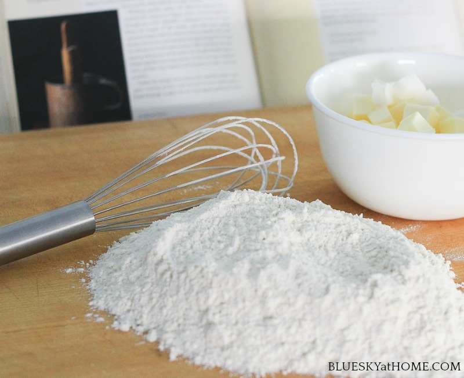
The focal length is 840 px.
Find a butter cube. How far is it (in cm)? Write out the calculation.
Pixel: (415, 123)
Opposite edges: (400, 122), (434, 129)
Span in pixels = √((434 - 400)² + (129 - 122)²) = 35 px
Actual span ≈ 2.1 cm
Depth = focal length · actual span / span in pixels = 840 · 2.1 / 35 = 50.4 cm
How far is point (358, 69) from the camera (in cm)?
56.7
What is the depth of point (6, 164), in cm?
58.5
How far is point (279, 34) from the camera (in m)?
0.702
